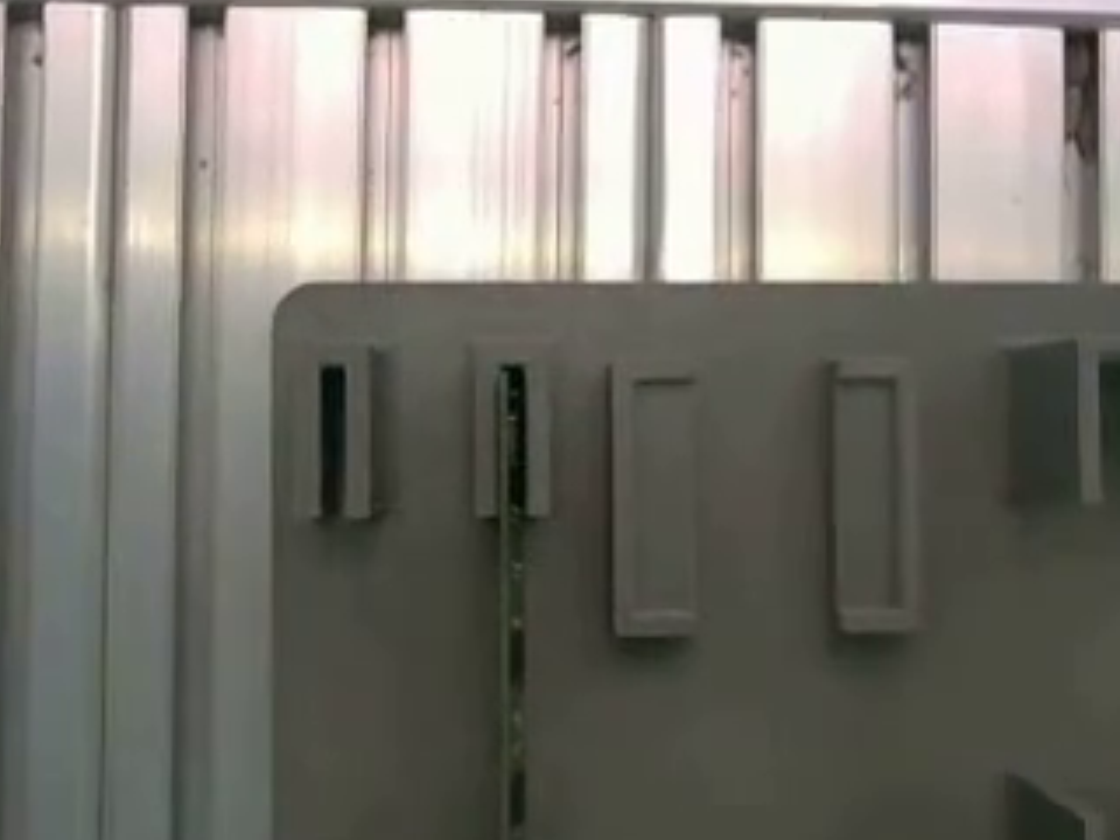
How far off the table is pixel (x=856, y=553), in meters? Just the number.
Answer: 0.016
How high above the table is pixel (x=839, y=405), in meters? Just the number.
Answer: 0.016
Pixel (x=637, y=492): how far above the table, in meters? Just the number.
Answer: 0.017
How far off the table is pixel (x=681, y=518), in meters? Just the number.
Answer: 0.017
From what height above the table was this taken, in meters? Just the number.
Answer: 0.309
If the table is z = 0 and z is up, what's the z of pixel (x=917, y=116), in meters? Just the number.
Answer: 0.000
